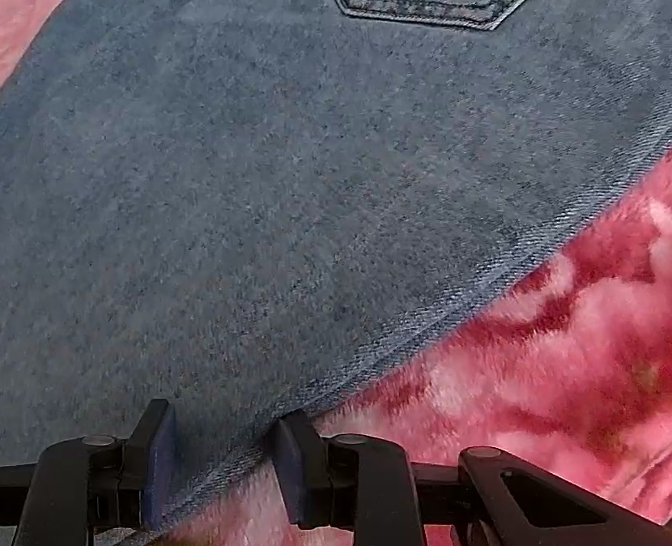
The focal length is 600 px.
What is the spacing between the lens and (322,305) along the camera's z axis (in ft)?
0.572

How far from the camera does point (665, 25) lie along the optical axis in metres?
0.171

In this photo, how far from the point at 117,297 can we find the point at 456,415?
122mm

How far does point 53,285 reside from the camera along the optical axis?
0.218 metres

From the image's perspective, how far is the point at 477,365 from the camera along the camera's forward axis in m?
0.162

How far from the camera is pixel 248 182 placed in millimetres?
207

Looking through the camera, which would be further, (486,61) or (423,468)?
(486,61)

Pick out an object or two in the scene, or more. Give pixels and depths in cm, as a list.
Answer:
- plush pink blanket [661, 291]: 15.5 cm

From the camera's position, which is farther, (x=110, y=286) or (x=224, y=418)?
(x=110, y=286)

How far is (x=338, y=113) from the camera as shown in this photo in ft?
0.677

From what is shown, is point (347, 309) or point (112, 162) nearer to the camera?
point (347, 309)

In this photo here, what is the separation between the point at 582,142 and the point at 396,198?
0.201ft

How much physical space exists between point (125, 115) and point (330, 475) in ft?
0.656

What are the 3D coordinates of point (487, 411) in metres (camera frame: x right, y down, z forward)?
(0.041, 0.036, 0.156)

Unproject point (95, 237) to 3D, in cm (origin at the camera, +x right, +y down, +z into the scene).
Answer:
(-9.2, -1.4, 22.1)

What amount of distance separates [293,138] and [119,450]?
140 mm

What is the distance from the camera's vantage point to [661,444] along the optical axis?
0.467 ft

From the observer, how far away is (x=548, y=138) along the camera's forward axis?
6.88 inches
